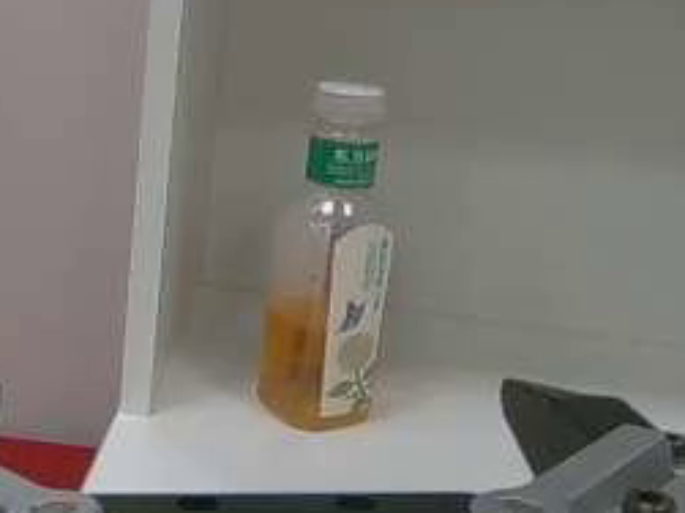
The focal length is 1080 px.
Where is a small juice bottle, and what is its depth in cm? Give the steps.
Position in the image: (331, 246)
Edge pixels: (311, 430), (352, 83)
Size in pixels = √((352 - 311)² + (430 - 83)²) = 349 px
Real size ≈ 20.6 cm
Distance = focal length · real size / size in pixels = 1080 · 20.6 / 349 = 63.7 cm
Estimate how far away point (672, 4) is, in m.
0.778
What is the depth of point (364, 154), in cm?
61.7
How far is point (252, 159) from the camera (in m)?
0.845
